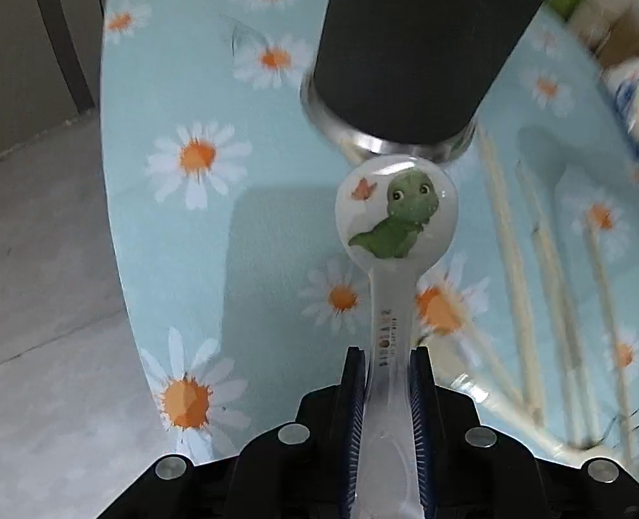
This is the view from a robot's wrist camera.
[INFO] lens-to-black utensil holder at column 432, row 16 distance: 148 millimetres
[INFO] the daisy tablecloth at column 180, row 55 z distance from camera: 253 millimetres
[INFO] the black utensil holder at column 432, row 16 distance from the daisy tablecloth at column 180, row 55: 190 millimetres
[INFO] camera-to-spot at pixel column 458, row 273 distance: 206 millimetres
